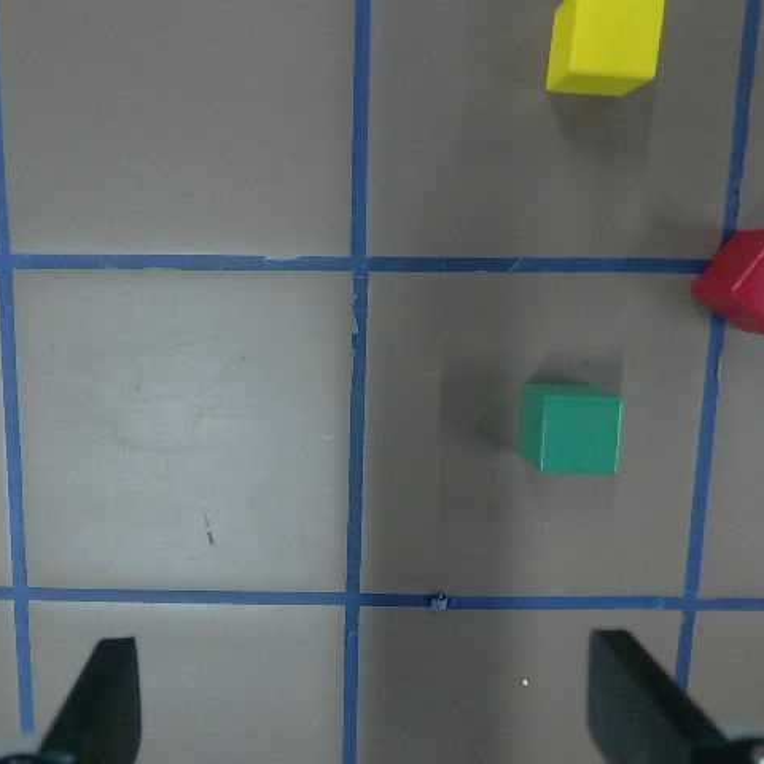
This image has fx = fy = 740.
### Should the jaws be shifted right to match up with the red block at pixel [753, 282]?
yes

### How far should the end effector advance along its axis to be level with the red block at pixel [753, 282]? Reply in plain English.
The approach depth from the fingertips to the red block at pixel [753, 282] is about 291 mm.

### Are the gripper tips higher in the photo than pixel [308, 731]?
Yes.

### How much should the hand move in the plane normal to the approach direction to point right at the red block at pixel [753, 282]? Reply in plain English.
To line the gripper up with the red block at pixel [753, 282] in its own frame, it should move 260 mm to the right and 89 mm up.

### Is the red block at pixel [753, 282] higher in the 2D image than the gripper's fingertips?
Yes.

